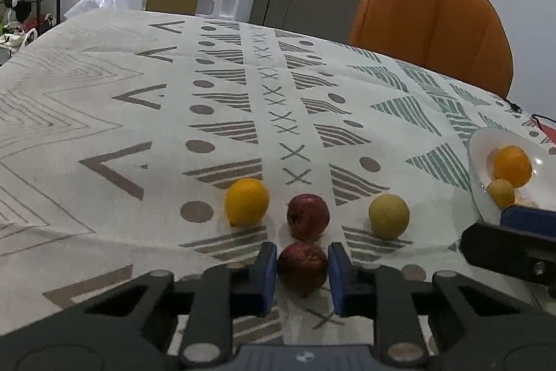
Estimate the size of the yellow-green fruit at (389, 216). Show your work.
Physical span ≈ 2.8 cm
Endpoints: (389, 194), (389, 239)
Span in the image = 239 - 194 = 45 px
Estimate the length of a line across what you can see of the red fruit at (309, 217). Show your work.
Physical span ≈ 2.3 cm
Endpoints: (287, 217), (329, 217)
Span in the image = 329 - 287 = 42 px
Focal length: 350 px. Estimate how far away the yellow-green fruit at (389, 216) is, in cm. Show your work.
Depth = focal length · physical span / span in the image = 350 · 2.8 / 45 = 21.8 cm
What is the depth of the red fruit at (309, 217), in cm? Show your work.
Depth = focal length · physical span / span in the image = 350 · 2.3 / 42 = 19.2 cm
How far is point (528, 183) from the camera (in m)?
0.310
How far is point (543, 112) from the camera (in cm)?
95.3
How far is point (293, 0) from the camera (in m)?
1.503
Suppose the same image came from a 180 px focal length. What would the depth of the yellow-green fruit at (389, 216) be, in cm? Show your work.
Depth = focal length · physical span / span in the image = 180 · 2.8 / 45 = 11.2 cm
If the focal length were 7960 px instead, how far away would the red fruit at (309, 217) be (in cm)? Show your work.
Depth = focal length · physical span / span in the image = 7960 · 2.3 / 42 = 435.9 cm
